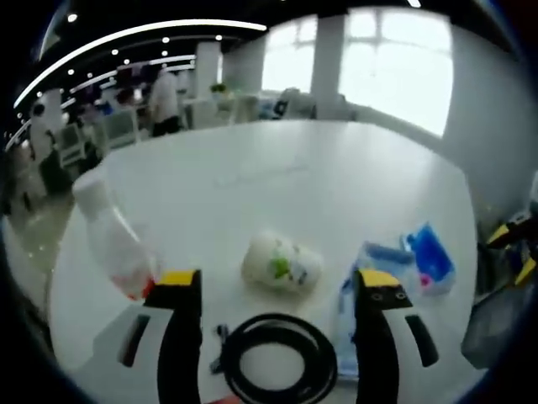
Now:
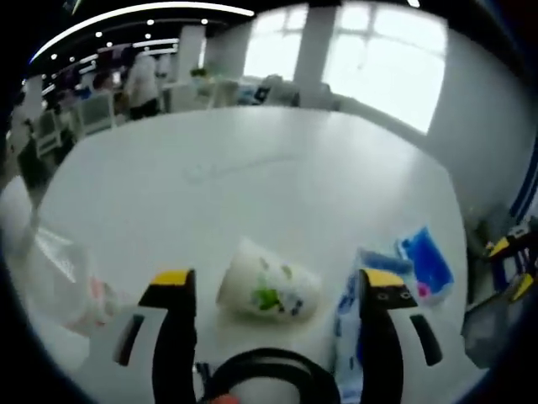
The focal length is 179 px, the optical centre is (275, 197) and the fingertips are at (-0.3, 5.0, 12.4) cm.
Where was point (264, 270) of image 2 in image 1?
[278, 246]
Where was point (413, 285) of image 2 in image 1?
[414, 276]
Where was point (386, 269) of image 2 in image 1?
[387, 262]
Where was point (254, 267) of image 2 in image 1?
[270, 244]
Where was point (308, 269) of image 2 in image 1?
[314, 251]
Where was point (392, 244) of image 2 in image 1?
[397, 238]
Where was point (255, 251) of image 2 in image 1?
[272, 234]
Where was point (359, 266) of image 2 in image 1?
[363, 256]
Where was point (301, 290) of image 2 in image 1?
[306, 262]
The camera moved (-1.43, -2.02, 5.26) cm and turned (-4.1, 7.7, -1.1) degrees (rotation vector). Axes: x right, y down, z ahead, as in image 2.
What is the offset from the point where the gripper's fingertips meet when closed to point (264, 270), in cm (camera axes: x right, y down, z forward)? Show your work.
In image 1: (278, 246)
Lens distortion: too large to triangulate
Depth ≈ 13.5 cm
Right of the camera ≈ -0.9 cm
Down from the camera ≈ 5.8 cm
From the fingertips = (right, down, depth) − fingertips = (-0.9, 5.8, 13.5) − (-0.3, 5.0, 12.4) = (-0.6, 0.8, 1.1) cm
Would the fingertips close on that exact spot? maybe
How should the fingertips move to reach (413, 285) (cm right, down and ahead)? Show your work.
In image 1: (414, 276)
Lens distortion: too large to triangulate
Depth ≈ 18.8 cm
Right of the camera ≈ 21.1 cm
Down from the camera ≈ 13.5 cm
From the fingertips = (right, down, depth) − fingertips = (21.1, 13.5, 18.8) − (-0.3, 5.0, 12.4) = (21.4, 8.5, 6.4) cm
Would the fingertips close on that exact spot? no
